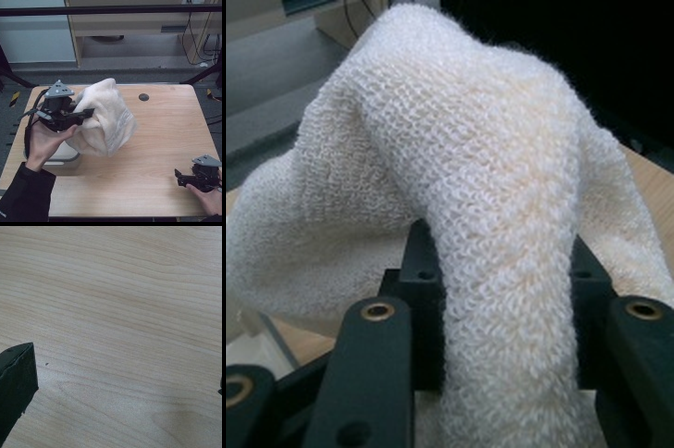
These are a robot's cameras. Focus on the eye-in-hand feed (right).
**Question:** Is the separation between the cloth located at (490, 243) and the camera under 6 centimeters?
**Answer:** no

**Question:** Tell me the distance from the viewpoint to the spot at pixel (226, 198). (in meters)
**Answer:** 0.496 meters

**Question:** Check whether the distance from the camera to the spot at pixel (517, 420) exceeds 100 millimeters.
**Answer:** no

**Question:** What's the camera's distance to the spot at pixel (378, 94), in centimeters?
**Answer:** 8.9 centimeters

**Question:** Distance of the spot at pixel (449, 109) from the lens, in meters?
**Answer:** 0.085 meters

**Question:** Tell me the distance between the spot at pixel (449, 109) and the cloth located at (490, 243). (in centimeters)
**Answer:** 3.0 centimeters

